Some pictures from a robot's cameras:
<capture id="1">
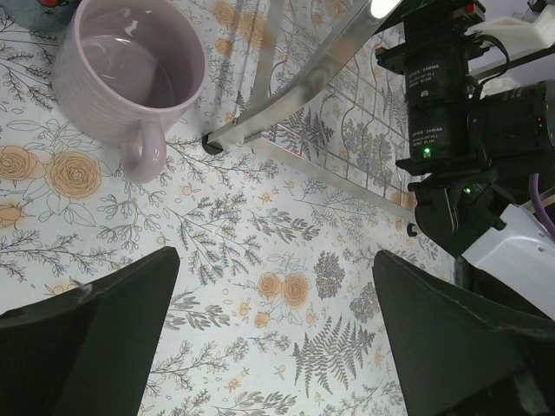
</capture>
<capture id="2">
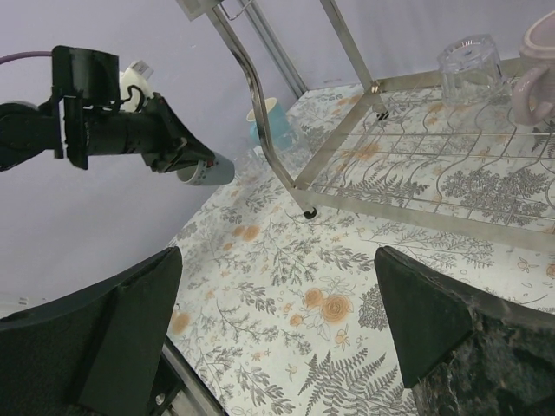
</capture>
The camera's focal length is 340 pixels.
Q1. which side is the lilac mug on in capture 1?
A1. left

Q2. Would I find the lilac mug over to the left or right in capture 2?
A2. right

